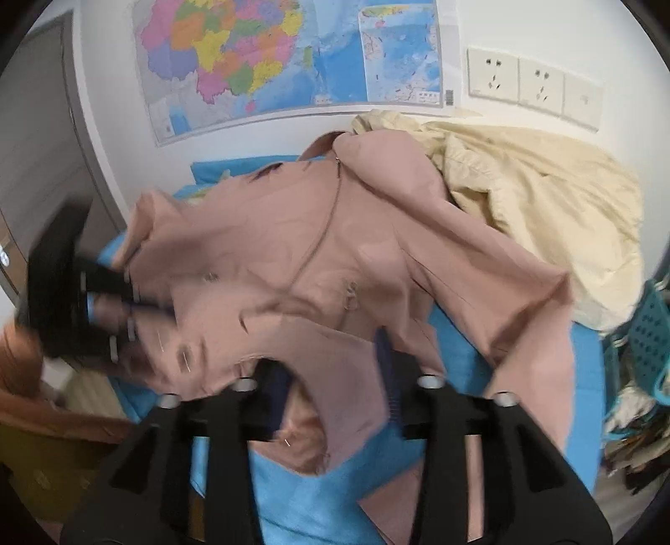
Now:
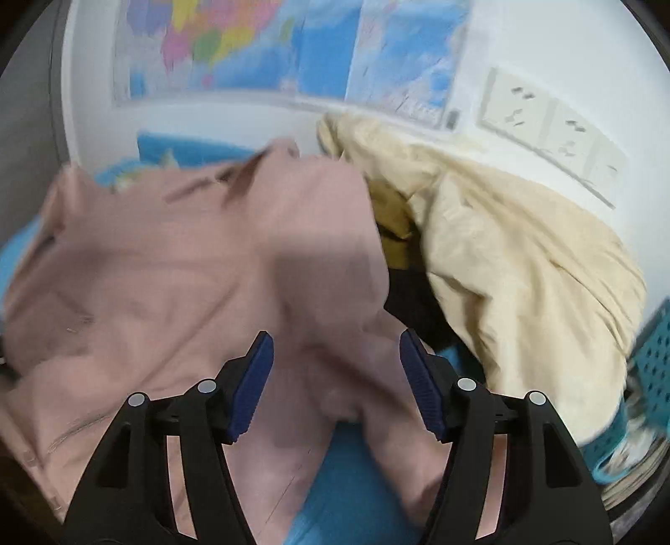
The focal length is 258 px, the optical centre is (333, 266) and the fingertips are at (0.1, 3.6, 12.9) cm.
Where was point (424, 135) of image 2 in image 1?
[432, 114]
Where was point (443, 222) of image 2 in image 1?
[453, 161]
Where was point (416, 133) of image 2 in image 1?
[426, 114]
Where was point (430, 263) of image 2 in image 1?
[451, 185]
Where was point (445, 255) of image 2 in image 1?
[459, 178]
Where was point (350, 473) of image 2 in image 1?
[448, 331]
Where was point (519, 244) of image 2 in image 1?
[508, 164]
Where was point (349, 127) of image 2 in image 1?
[378, 119]
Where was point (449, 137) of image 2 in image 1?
[451, 112]
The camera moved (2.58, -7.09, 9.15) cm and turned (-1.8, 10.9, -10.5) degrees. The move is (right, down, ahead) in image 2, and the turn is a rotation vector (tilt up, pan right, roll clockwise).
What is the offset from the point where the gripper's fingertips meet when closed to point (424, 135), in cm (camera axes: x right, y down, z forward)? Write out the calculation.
Match in image 1: (432, 114)
Lens distortion: too large to triangulate
Estimated depth ~ 27.1 cm
Right of the camera ~ 11.0 cm
Down from the camera ~ -16.0 cm
From the fingertips = (right, down, depth) - fingertips = (11.0, -16.0, 27.1) - (0.1, 3.6, 12.9) = (10.9, -19.6, 14.2) cm
Between the fingers? no
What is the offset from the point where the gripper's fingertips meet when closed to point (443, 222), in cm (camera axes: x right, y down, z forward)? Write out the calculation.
Match in image 1: (453, 161)
Lens distortion: too large to triangulate
Estimated depth ~ 18.1 cm
Right of the camera ~ 8.3 cm
Down from the camera ~ -3.3 cm
From the fingertips = (right, down, depth) - fingertips = (8.3, -3.3, 18.1) - (0.1, 3.6, 12.9) = (8.2, -6.9, 5.2) cm
Between the fingers? no
